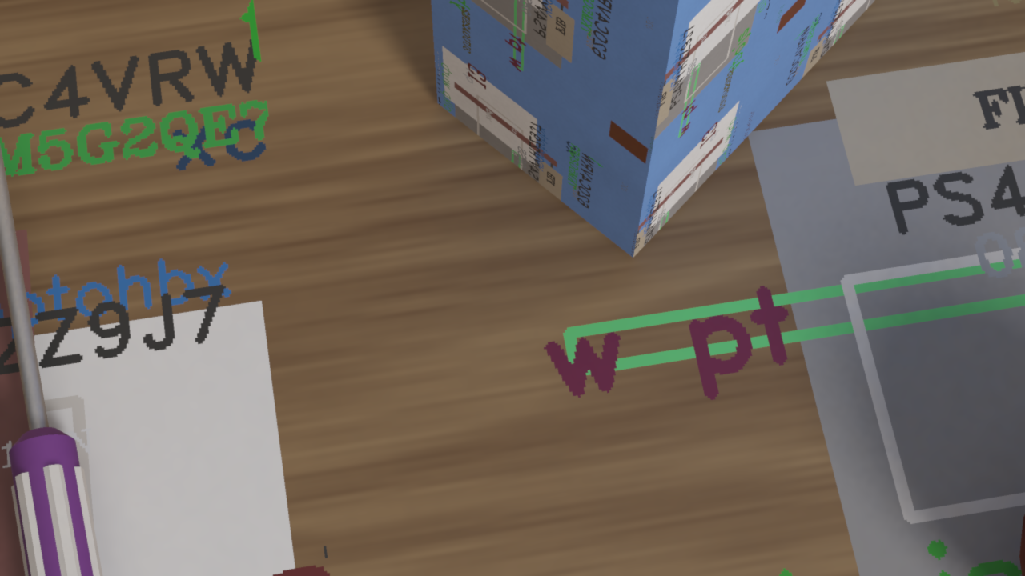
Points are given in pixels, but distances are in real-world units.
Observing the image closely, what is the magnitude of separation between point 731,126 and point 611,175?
3.6 cm

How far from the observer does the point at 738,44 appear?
34.9 cm

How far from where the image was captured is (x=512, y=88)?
0.375 metres

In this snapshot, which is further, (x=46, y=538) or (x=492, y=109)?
(x=492, y=109)

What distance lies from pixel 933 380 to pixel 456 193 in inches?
4.55

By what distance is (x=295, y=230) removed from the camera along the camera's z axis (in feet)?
1.312

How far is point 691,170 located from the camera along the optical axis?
0.387 metres

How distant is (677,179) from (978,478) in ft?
0.302

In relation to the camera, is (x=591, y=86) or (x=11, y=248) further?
(x=11, y=248)

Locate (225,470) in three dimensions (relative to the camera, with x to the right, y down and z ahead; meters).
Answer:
(-0.062, 0.039, 0.378)

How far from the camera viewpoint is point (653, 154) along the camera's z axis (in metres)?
0.352

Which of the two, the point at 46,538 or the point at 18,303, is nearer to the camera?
the point at 46,538

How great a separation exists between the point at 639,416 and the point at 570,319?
0.089 ft

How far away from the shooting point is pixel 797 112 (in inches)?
16.27

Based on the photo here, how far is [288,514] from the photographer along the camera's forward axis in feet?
1.226

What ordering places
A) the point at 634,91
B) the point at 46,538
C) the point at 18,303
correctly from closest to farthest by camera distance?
1. the point at 634,91
2. the point at 46,538
3. the point at 18,303

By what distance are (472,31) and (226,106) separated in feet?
0.246

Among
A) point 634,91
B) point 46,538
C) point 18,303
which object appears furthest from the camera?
point 18,303

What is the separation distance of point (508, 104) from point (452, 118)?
3.2 cm

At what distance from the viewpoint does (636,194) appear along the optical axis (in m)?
0.370

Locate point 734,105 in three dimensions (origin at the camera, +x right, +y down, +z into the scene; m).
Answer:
(0.048, -0.040, 0.379)

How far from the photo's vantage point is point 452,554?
0.371 metres

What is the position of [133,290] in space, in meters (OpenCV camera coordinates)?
(-0.086, 0.000, 0.394)
